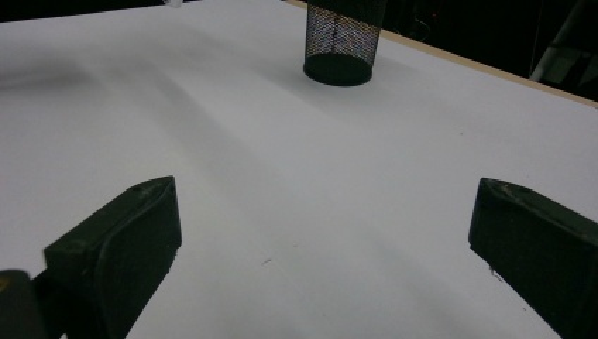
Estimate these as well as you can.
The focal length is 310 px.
Query: In this picture, how far from the camera is the spot at (28, 100) in inches? Say it as you would aloud.
Result: eleven inches
Query: Camera-to-spot at (553, 307) range in inches? Say it as you would aloud.
Result: three inches
Query: Determine whether the spot at (292, 57) or the spot at (226, 230) is closer to the camera.
Result: the spot at (226, 230)
Query: If you measured straight from the spot at (28, 100) to the spot at (188, 185) with a ruler, what would you get in inches? Say it as you would aloud.
Result: eight inches
Query: Which of the spot at (188, 185) and the spot at (181, 140) is at the front, depth-wise?
Result: the spot at (188, 185)
Query: the depth at the spot at (401, 103) in inches? Say it as you would aloud.
Result: thirteen inches
Query: The spot at (401, 103) and the spot at (292, 57): distance in inches? Say it as you would aloud.
Result: six inches
